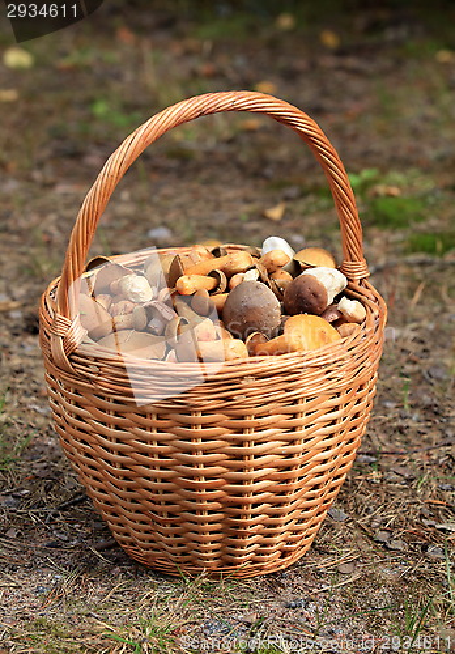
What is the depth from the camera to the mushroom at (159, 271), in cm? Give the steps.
Edge pixels: (159, 251), (159, 285)
Real span across the view ≈ 3.5 cm
Span in pixels = 285 − 251 = 34 px
Focal length ≈ 1670 px
Distance from the camera = focal length × real span / span in pixels = 1670 × 3.5 / 34 = 171.9 cm
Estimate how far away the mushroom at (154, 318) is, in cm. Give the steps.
Edge pixels: (132, 316), (176, 316)
Real span across the view ≈ 4.3 cm
Span in pixels = 176 − 132 = 44 px
Distance from the camera = focal length × real span / span in pixels = 1670 × 4.3 / 44 = 163.2 cm
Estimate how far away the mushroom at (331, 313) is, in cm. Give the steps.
Edge pixels: (322, 318), (337, 308)
Real span across the view ≈ 1.9 cm
Span in pixels = √((337 − 322)² + (318 − 308)²) = 18 px
Distance from the camera = focal length × real span / span in pixels = 1670 × 1.9 / 18 = 176.3 cm
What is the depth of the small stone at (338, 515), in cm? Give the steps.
Edge pixels: (330, 508), (345, 521)
Real span across the view ≈ 2.1 cm
Span in pixels = √((345 − 330)² + (521 − 508)²) = 20 px
Distance from the camera = focal length × real span / span in pixels = 1670 × 2.1 / 20 = 175.3 cm
